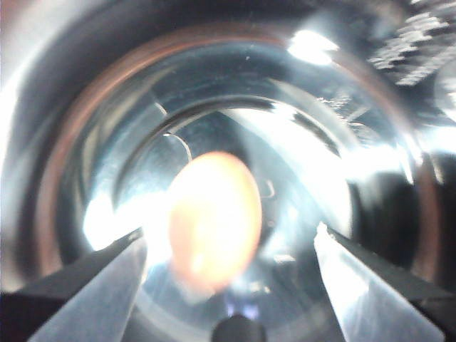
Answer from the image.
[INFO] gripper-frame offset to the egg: left: 7 millimetres, then up: 10 millimetres, then back: 9 millimetres
